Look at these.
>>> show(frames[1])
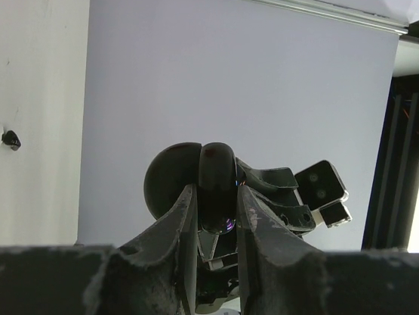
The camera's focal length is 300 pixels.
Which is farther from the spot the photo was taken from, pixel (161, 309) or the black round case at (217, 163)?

black round case at (217, 163)

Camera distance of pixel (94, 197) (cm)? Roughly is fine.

80

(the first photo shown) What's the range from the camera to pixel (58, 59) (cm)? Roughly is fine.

48

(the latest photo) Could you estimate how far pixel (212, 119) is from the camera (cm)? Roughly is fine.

83

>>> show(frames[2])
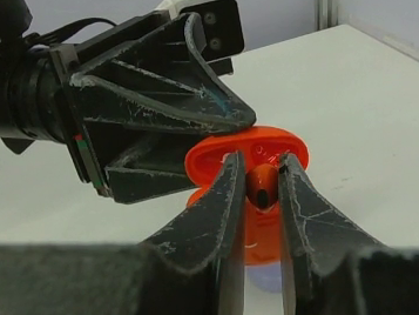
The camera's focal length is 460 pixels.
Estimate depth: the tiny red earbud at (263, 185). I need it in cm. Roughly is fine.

14

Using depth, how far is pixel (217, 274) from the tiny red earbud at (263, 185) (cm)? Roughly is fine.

8

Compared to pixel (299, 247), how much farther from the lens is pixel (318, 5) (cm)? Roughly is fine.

69

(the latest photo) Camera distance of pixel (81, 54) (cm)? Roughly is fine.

22

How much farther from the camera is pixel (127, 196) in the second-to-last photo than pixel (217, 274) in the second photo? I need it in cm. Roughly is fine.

76

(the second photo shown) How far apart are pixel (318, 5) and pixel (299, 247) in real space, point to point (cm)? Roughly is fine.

76

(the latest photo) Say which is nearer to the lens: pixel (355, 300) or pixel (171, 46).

pixel (355, 300)

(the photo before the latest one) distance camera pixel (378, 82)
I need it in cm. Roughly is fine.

93

